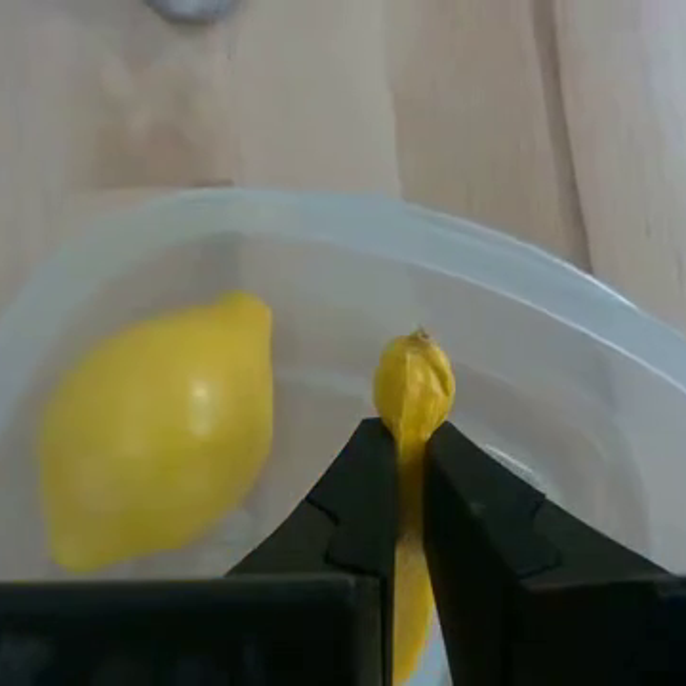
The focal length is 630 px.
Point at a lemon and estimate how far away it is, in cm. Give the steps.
Location: (155, 435)
Endpoints: (41, 462), (272, 402)
Apparent size = √((272 − 41)² + (462 − 402)²) = 239 px
Physical size ≈ 4.4 cm
Distance from the camera = focal length × physical size / apparent size = 630 × 4.4 / 239 = 11.6 cm
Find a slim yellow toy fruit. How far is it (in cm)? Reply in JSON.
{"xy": [412, 380], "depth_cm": 10.3}
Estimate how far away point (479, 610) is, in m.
0.073
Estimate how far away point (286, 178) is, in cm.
16.4
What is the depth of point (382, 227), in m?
0.165
